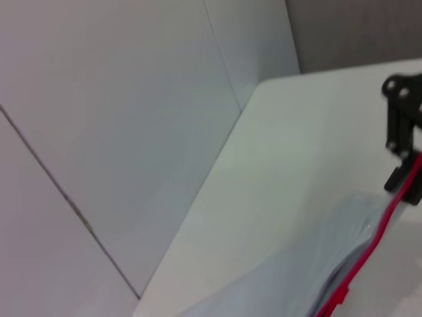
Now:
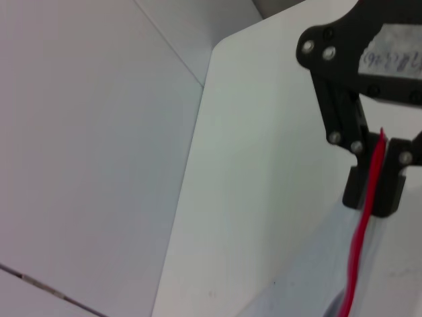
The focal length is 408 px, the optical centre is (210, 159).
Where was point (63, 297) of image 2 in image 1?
[90, 230]
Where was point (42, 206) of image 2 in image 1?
[99, 150]
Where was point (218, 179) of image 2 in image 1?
[237, 188]
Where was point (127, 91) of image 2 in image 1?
[185, 88]
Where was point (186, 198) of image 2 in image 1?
[203, 197]
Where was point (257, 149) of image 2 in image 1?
[279, 172]
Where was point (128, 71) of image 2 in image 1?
[190, 73]
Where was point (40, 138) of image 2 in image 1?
[114, 96]
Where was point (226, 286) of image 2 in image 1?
[225, 274]
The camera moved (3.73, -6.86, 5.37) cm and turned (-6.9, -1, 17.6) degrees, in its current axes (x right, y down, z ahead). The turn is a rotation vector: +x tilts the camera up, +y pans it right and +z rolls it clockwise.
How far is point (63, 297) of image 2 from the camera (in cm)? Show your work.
Match in image 1: (90, 230)
Lens distortion: small
Corrected for the turn = (90, 230) rotated by (6.9, 1, -17.6) degrees = (119, 212)
Parallax in y = 212 - 297 = -85 px
Pixels from centre = 212 - 159 = 53 px
Depth = (focal length × move down - pixels from centre × move ahead) / parallax = (408 × (-6.86) - 53 × 5.37) / (-85) = (-2798.88 - 284.61) / (-85) = -3083.49 / (-85) = 36.3 cm
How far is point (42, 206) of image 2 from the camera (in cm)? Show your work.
Match in image 1: (99, 150)
Lens distortion: small
Corrected for the turn = (99, 150) rotated by (6.9, 1, -17.6) degrees = (101, 135)
Parallax in y = 135 - 206 = -71 px
Pixels from centre = 135 - 159 = -24 px
Depth = (focal length × move down - pixels from centre × move ahead) / parallax = (408 × (-6.86) - (-24) × 5.37) / (-71) = (-2798.88 - (-128.88)) / (-71) = -2670 / (-71) = 37.6 cm
